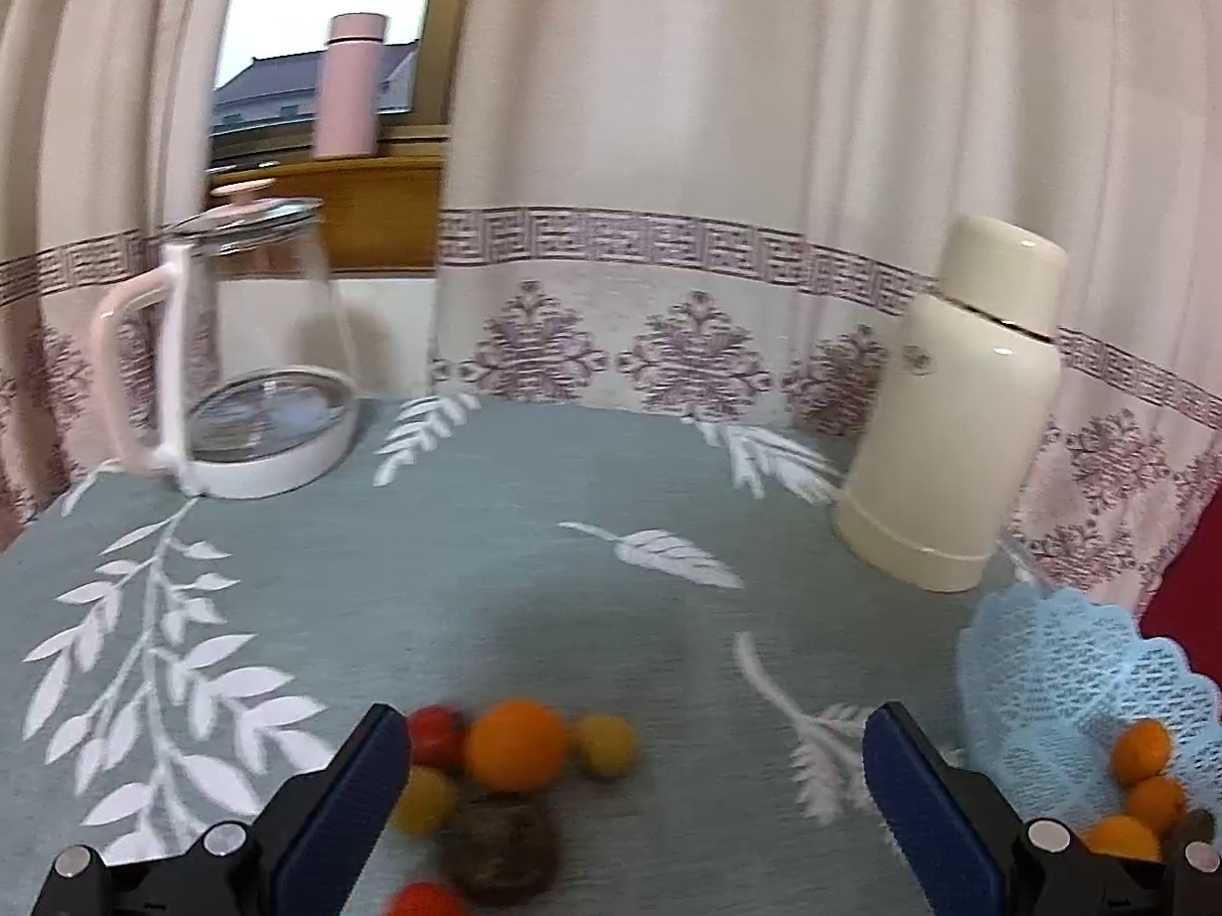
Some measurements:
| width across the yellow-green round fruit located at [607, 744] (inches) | 0.9 |
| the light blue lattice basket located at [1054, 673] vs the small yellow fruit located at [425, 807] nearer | small yellow fruit |
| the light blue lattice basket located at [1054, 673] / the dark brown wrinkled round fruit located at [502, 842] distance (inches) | 12.1 |
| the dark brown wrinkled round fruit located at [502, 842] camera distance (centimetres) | 17.8 |
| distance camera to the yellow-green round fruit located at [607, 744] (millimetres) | 226 |
